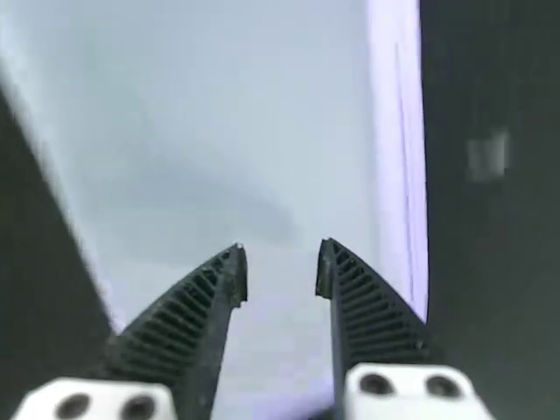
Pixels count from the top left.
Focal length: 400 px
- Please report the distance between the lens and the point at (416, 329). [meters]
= 0.094
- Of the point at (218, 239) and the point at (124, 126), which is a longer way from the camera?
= point at (218, 239)
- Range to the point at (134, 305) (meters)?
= 0.158
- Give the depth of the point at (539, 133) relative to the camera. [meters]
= 0.176
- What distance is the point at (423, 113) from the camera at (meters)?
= 0.166
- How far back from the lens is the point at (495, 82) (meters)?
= 0.165
